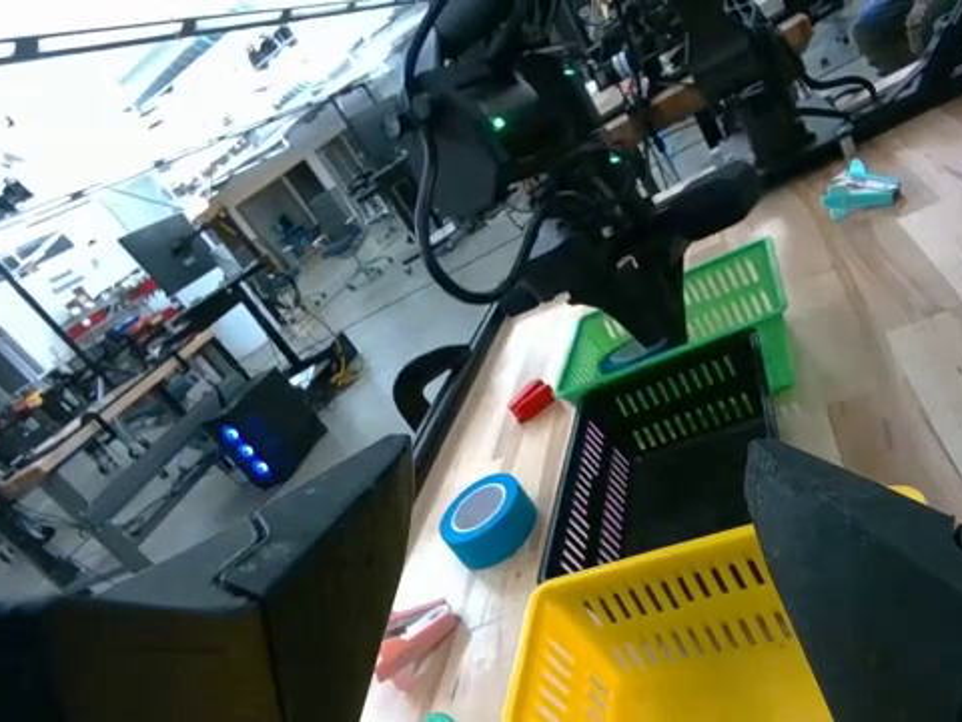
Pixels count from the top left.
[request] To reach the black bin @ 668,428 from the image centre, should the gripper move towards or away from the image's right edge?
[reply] towards
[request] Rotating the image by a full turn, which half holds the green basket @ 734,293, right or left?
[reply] right
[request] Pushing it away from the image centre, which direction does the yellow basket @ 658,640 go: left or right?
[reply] right
